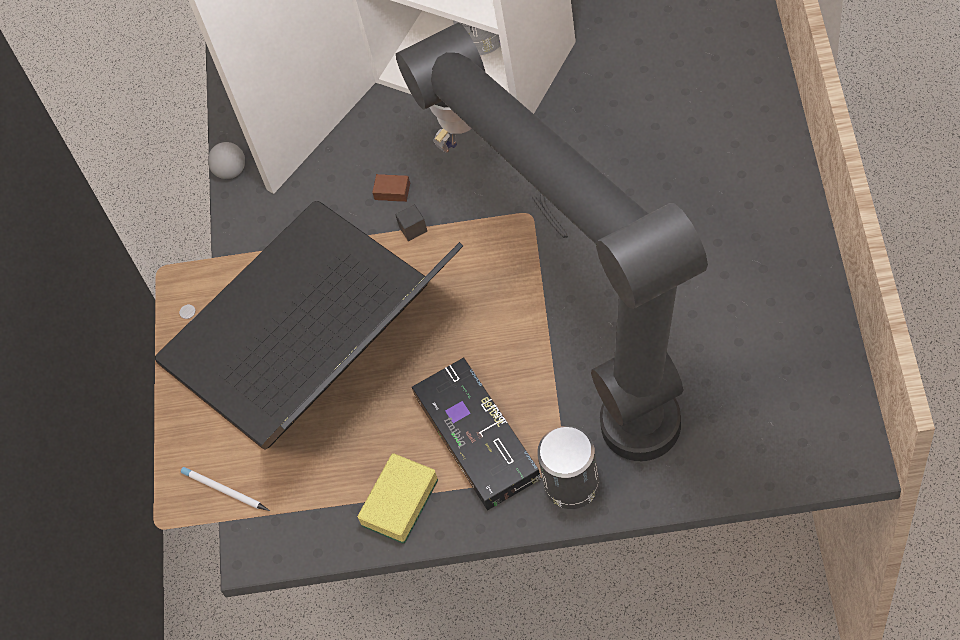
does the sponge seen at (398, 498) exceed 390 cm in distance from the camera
No

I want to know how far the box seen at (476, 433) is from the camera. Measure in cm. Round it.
227 cm

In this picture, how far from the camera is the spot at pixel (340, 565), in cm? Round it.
224 cm

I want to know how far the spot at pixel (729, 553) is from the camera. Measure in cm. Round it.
313 cm

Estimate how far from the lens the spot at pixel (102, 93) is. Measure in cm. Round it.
388 cm

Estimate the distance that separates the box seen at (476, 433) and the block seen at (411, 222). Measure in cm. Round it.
36 cm

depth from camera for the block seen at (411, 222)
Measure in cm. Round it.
245 cm

